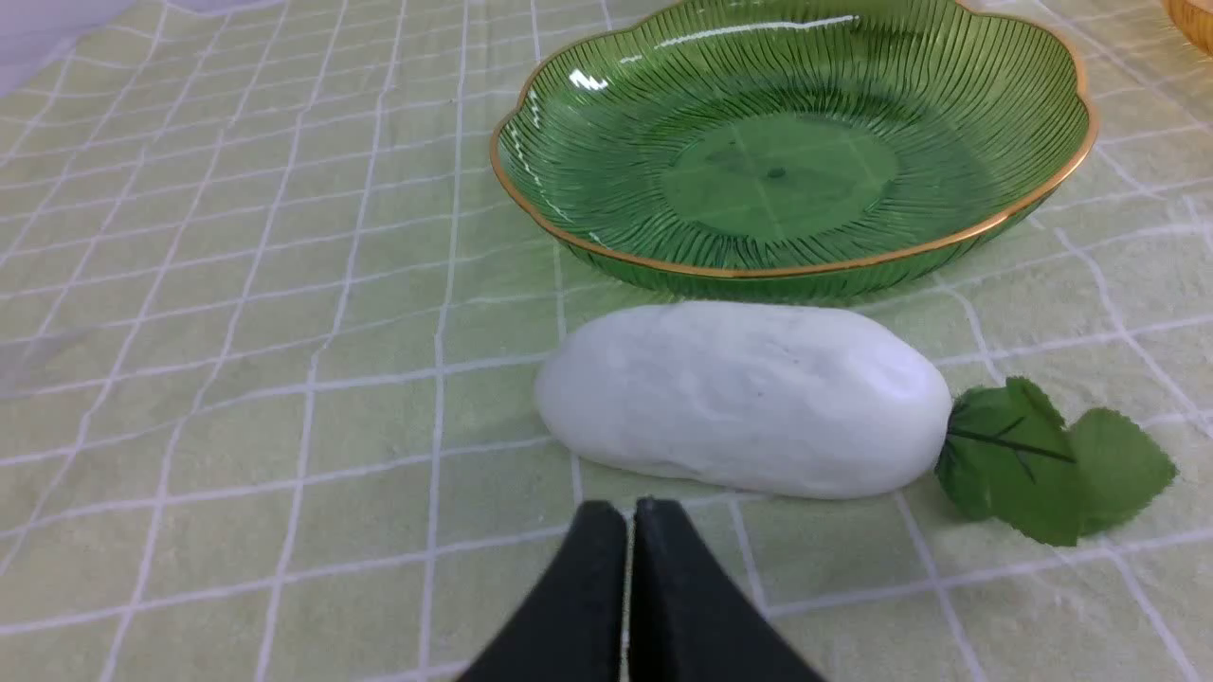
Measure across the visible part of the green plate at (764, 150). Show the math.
True size: about 23.1 cm
Edges: (491, 150), (1088, 150)
Apparent size = 1088 - 491 = 597 px
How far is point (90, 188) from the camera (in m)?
0.482
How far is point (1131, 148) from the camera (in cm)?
37.1
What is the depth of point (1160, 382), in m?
0.275
